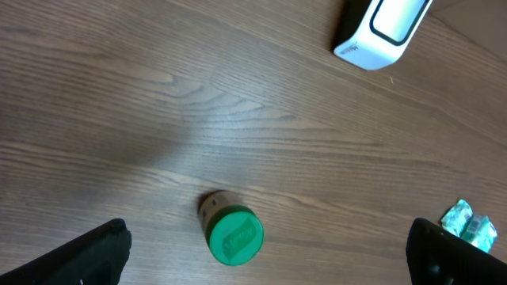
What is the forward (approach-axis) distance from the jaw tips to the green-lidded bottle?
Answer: Approx. 15 centimetres.
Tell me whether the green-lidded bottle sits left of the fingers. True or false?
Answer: true
